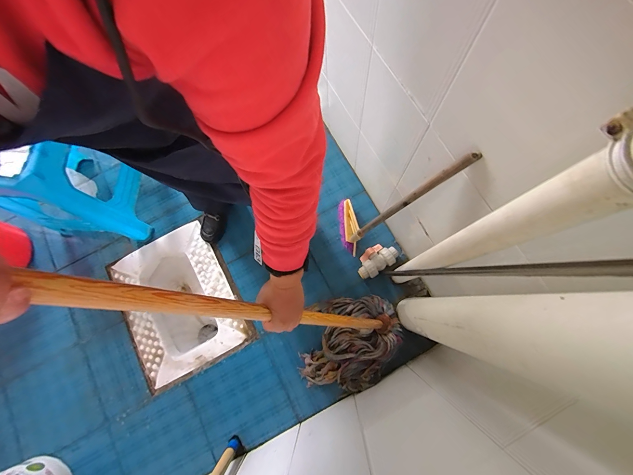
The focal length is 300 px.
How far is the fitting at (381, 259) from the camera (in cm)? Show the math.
Edges: (358, 274), (396, 249)
Physical span ≈ 16.0 cm
Apparent span = √((396 - 358)² + (274 - 249)²) = 45 px
Depth = focal length × physical span / apparent span = 300 × 16.0 / 45 = 106.7 cm
